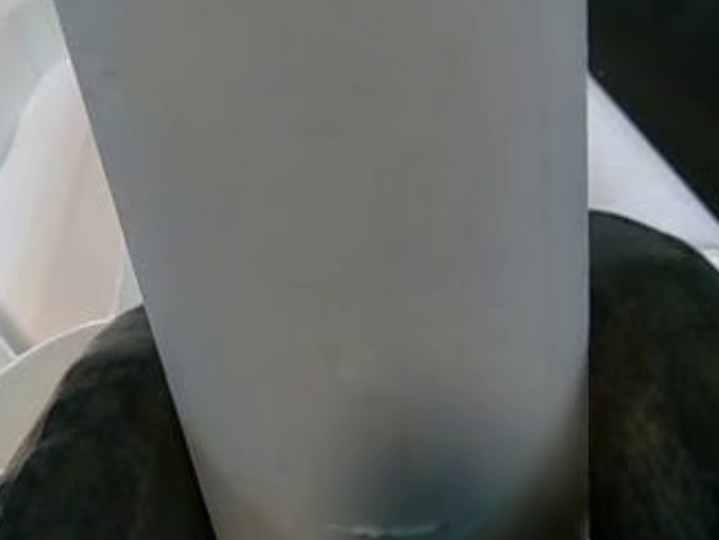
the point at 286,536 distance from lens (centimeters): 6.8
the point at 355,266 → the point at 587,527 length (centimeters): 3.4
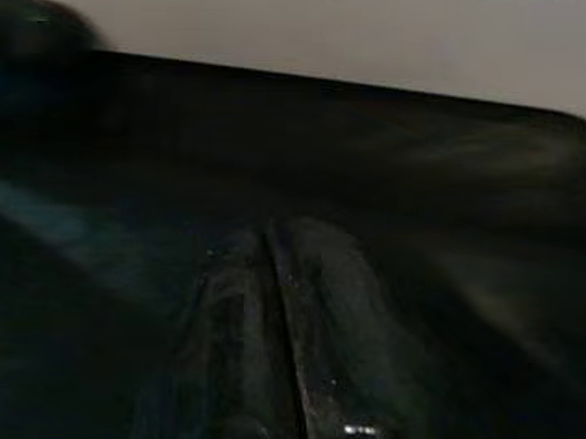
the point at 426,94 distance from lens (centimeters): 11.8
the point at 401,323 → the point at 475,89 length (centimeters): 5.3
